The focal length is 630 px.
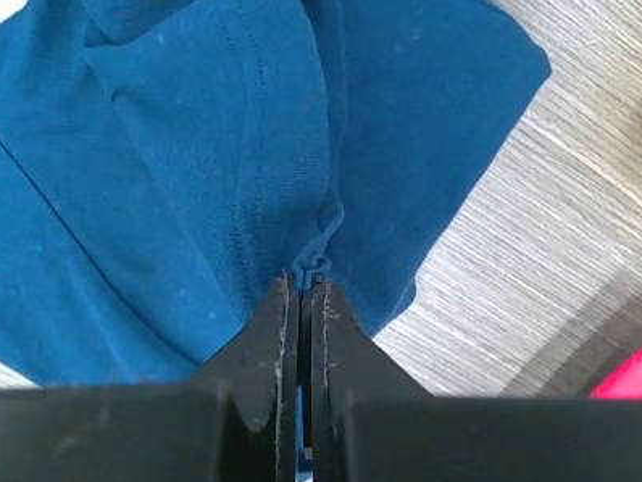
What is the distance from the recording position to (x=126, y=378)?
1.000 feet

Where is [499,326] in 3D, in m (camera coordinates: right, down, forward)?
(0.090, 0.043, 0.321)

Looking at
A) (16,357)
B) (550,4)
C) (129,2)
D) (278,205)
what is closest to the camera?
(278,205)

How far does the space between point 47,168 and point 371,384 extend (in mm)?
234

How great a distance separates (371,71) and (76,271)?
6.31 inches

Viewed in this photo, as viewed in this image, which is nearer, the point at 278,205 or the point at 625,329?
the point at 278,205

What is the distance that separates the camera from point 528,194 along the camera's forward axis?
30.0 centimetres

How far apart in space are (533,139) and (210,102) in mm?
171

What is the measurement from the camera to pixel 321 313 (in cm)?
11.6

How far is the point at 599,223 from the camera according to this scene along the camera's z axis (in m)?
0.31

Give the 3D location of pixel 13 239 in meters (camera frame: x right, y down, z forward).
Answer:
(-0.140, -0.001, 0.286)

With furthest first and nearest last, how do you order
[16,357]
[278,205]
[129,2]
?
[16,357] → [129,2] → [278,205]

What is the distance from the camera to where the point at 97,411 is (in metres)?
0.03

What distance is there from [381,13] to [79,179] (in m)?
0.15

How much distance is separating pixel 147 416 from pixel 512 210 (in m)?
0.29

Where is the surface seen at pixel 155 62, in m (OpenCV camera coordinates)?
(-0.053, -0.057, 0.199)

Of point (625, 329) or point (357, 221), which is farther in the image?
point (625, 329)

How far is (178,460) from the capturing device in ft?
0.11

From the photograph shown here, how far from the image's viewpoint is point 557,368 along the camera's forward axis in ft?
1.08

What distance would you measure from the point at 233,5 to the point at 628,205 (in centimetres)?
21.8

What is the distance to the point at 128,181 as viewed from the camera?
0.28m

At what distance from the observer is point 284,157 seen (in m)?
0.17

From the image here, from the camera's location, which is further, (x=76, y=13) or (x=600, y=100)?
(x=600, y=100)
